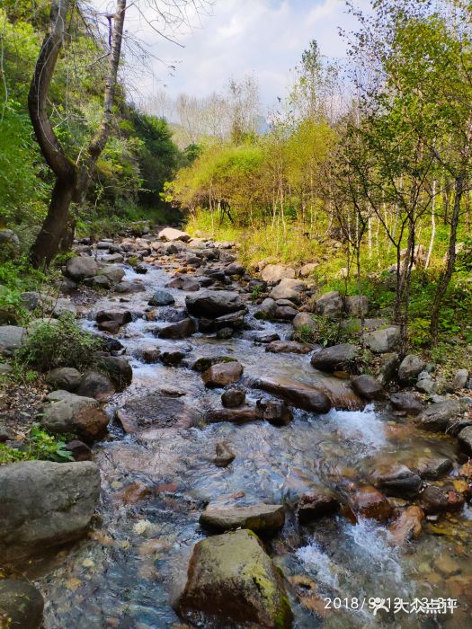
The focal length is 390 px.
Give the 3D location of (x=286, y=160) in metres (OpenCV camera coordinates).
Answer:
(2.56, -7.83, 19.77)

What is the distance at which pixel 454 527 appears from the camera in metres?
3.82

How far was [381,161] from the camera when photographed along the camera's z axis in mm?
7195

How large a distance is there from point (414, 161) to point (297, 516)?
6.03 m

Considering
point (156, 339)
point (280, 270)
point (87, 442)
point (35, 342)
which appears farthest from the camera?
point (280, 270)

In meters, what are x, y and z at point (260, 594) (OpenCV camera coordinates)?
(0.17, 1.94, 2.70)

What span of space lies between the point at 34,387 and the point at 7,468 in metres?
2.15

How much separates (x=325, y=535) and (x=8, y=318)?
560cm

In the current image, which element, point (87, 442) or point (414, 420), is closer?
point (87, 442)

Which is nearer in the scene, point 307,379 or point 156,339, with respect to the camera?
point 307,379

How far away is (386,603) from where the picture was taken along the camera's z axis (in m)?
3.06

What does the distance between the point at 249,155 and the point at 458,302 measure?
66.0 feet

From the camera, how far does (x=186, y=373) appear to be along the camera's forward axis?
707 cm

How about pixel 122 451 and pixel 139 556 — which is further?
pixel 122 451

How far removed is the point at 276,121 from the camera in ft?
71.4

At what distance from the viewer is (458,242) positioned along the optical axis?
1134 centimetres

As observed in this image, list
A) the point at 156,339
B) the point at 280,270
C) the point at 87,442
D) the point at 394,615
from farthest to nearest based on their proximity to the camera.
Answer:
1. the point at 280,270
2. the point at 156,339
3. the point at 87,442
4. the point at 394,615

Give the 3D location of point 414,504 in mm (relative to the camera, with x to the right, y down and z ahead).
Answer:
(1877, 2005, 4105)

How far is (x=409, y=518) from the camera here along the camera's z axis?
3.86 meters

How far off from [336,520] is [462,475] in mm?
1828

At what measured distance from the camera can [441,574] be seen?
10.8 feet

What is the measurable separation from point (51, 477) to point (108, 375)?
2.89 metres

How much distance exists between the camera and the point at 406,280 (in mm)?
7188
